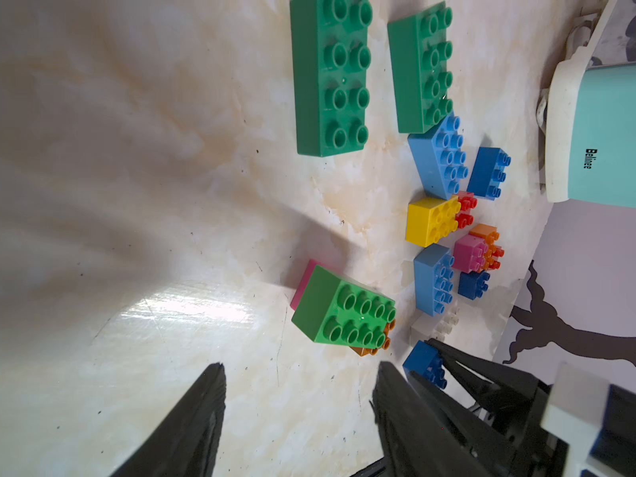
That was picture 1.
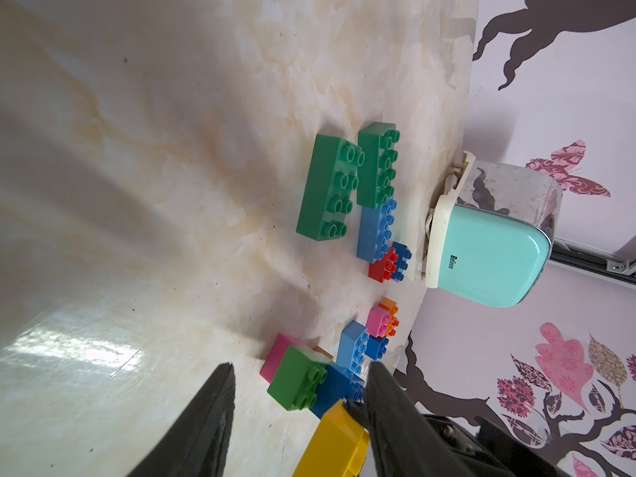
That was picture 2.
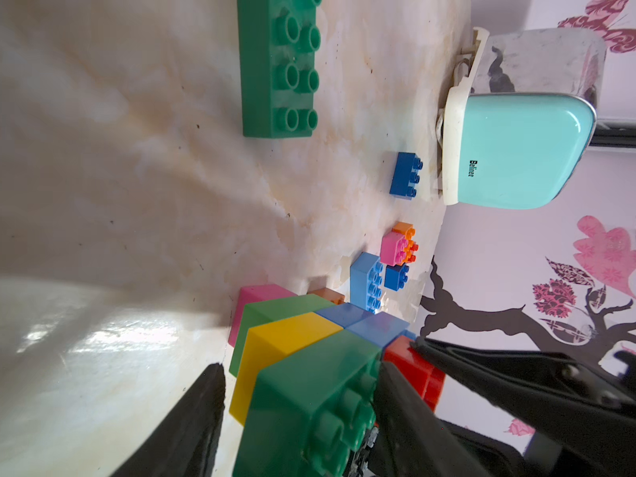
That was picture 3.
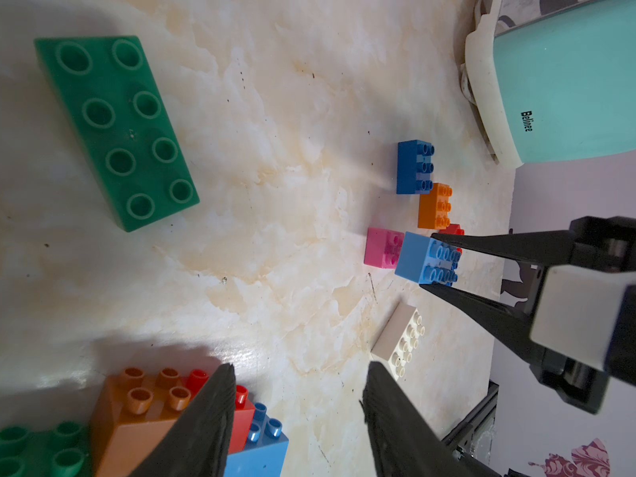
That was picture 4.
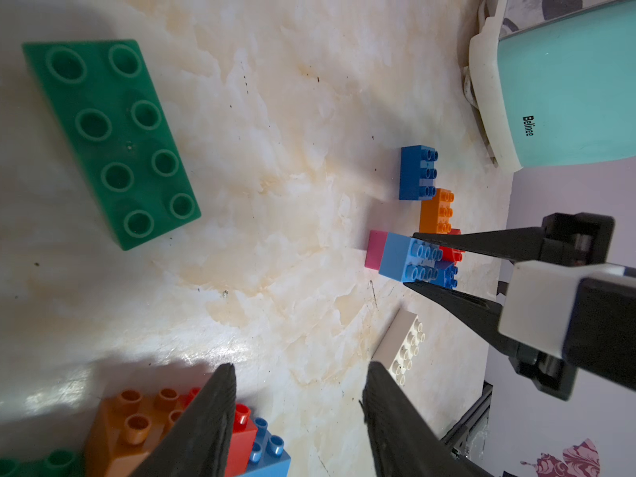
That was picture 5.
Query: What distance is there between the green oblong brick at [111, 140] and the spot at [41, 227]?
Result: 0.039 m.
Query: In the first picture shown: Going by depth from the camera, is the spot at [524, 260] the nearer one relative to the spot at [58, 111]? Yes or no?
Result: No.
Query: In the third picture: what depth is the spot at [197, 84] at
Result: 0.097 m.
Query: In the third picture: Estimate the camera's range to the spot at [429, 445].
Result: 0.065 m.
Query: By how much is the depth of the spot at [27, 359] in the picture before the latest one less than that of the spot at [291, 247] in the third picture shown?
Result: 0.084 m.
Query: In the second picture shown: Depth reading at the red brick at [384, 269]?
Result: 0.328 m.
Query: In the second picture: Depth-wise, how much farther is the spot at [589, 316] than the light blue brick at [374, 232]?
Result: 0.472 m.
